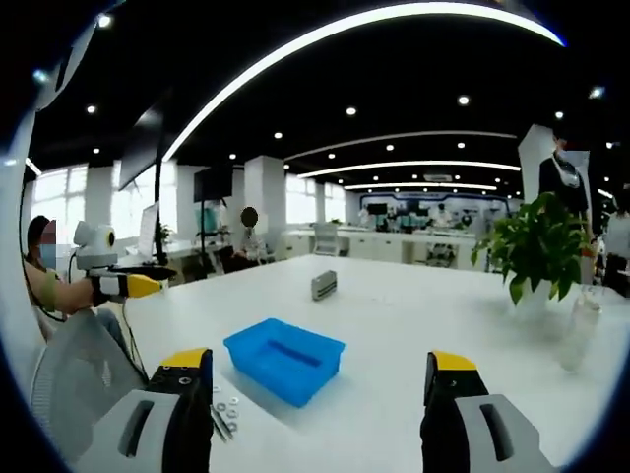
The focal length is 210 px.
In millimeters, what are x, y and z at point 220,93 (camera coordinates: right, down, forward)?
(-1037, -1686, 1545)

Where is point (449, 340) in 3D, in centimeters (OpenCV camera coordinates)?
(27.9, 18.7, 34.8)

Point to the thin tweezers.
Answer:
(219, 425)

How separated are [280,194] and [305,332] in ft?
14.590

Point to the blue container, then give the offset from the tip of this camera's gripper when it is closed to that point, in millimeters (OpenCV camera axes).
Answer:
(286, 358), offset (-59, 128, 210)

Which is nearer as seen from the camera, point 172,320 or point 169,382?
point 169,382

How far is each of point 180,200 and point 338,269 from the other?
4.270m

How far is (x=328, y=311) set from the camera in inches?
21.31

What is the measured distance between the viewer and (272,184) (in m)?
4.259

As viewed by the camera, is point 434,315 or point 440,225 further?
point 440,225

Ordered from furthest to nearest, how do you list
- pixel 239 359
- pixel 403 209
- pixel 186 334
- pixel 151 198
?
pixel 403 209 → pixel 151 198 → pixel 186 334 → pixel 239 359

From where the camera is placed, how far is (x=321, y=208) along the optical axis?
221.93 inches

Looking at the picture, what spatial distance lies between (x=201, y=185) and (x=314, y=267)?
1.577 m

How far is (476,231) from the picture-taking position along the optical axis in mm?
2542

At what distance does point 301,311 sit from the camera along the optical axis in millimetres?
543

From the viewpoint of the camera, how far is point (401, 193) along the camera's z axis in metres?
5.412

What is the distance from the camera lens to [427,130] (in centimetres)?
278.1

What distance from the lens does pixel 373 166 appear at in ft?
15.656

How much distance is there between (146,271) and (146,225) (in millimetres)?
719
